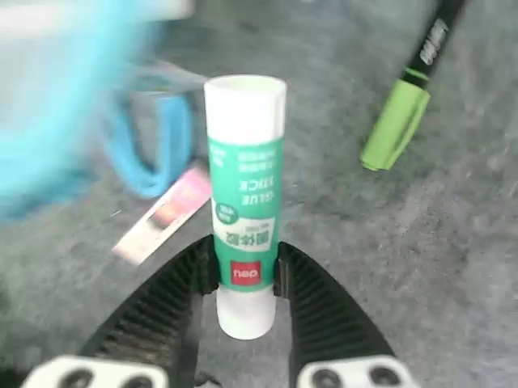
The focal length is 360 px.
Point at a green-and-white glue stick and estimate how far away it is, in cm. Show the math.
Location: (245, 195)
Edges: (211, 207), (279, 207)
Span in the image = 279 - 211 = 68 px
True span ≈ 2.1 cm
Distance from the camera = focal length * true span / span in the image = 360 * 2.1 / 68 = 11.1 cm
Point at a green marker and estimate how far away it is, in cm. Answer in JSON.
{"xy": [402, 110], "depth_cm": 16.1}
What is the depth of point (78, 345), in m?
0.220
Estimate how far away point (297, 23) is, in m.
0.155
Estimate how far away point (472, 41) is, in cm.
16.0
